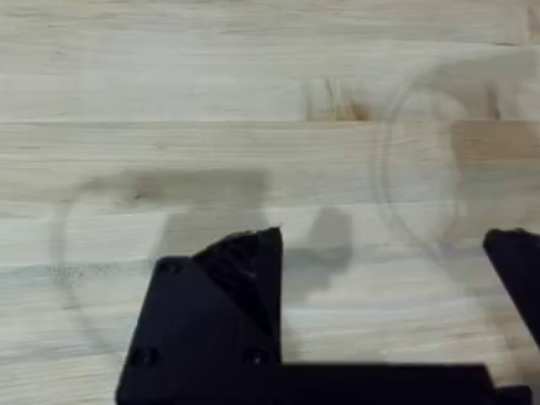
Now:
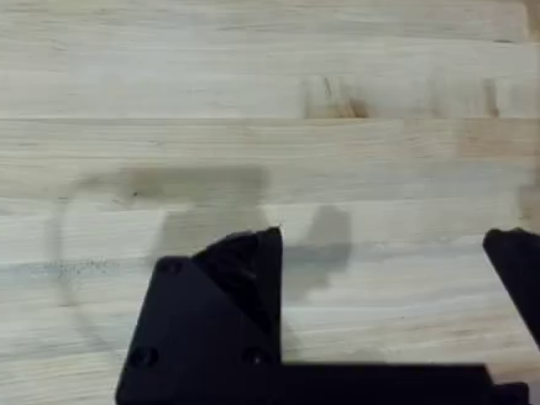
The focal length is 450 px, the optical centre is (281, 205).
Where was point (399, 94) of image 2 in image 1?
[400, 97]
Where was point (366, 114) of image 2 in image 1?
[367, 117]
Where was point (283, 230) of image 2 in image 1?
[283, 231]
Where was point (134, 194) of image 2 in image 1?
[135, 197]
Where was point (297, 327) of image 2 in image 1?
[298, 330]
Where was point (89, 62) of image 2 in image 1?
[92, 66]
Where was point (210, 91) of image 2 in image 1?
[212, 95]
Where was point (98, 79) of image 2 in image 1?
[100, 83]
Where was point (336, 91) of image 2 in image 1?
[338, 94]
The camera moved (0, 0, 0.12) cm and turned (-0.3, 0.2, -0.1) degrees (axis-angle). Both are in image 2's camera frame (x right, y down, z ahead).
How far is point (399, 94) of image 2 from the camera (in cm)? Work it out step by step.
In image 1: (400, 97)
Lens distortion: small
Without the rotation = (400, 97) rotated by (0.3, -0.2, 0.1) degrees = (399, 95)
Shift in y = 95 − 94 = 1 px, too small to triangulate
Depth ≈ 50.7 cm
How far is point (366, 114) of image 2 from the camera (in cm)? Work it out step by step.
In image 1: (367, 117)
Lens distortion: small
Without the rotation = (367, 117) rotated by (0.3, -0.2, 0.1) degrees = (366, 115)
Shift in y = 115 − 114 = 1 px, too small to triangulate
Depth ≈ 49.9 cm
